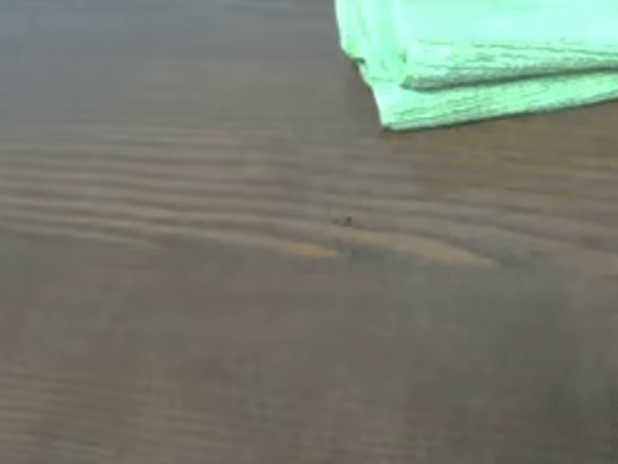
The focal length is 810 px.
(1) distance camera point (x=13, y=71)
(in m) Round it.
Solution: ~0.47 metres
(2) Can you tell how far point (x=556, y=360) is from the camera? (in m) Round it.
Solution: ~0.27 metres
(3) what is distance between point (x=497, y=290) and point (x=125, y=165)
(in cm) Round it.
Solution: ~18 centimetres
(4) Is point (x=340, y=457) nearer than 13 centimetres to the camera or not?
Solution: Nope
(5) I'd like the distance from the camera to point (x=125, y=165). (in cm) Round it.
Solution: ~39 centimetres
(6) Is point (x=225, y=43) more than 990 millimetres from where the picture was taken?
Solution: Nope
